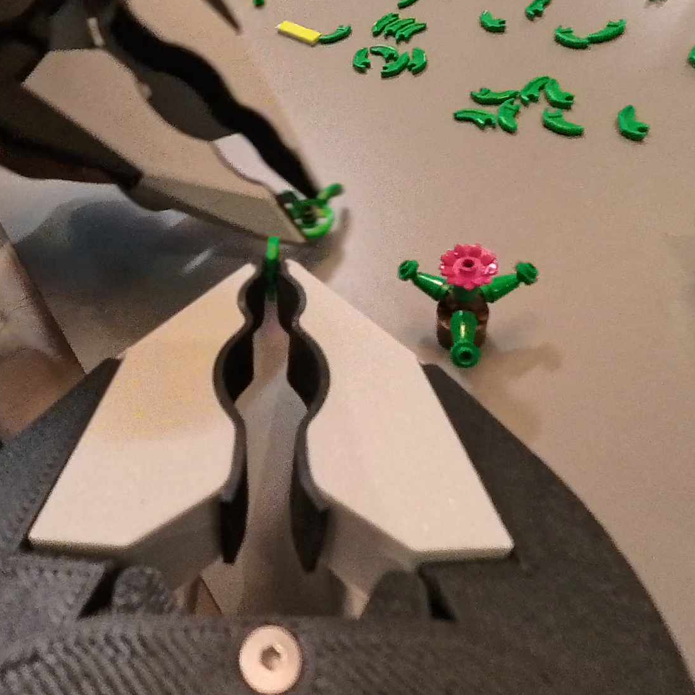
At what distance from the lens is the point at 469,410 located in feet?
0.292

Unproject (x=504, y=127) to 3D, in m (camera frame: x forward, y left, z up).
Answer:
(0.221, -0.065, 0.095)

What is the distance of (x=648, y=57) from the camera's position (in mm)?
232

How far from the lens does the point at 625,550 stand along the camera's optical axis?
0.470 ft

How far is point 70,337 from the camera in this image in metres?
0.196

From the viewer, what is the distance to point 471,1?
0.897 feet

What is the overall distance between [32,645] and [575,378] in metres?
0.154

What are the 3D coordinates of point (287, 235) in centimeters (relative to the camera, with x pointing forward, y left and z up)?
(18.3, 2.3, 4.2)

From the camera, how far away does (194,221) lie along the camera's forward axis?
0.721 feet

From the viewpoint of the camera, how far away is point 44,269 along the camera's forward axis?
21.7 centimetres

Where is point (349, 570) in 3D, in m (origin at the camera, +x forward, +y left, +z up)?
(0.076, 0.001, -0.031)

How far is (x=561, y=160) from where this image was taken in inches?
8.23

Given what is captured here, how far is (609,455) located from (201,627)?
0.434ft

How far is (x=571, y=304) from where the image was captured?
17.8 centimetres
